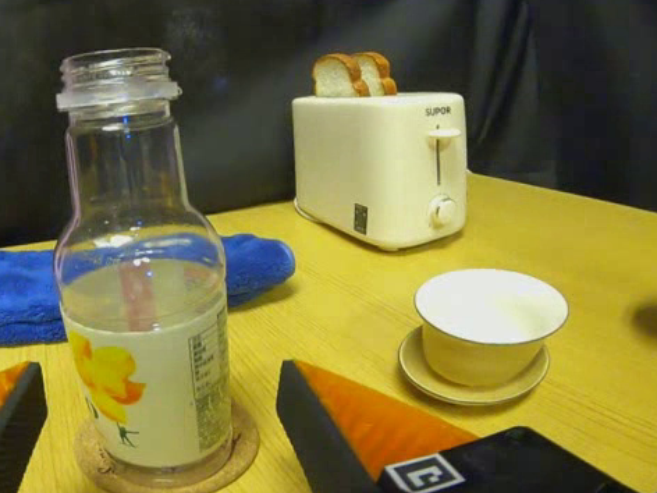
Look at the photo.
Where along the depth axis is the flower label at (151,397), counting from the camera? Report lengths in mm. Approximately 138 mm.
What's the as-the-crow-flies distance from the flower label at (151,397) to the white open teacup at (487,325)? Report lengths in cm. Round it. approx 20 cm
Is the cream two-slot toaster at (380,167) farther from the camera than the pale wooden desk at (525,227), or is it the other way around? I'd go with the pale wooden desk.
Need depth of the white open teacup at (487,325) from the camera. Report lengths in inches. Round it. It's about 10 in away.
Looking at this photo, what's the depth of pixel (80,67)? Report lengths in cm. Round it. Its depth is about 10 cm.
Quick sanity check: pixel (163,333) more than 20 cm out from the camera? no
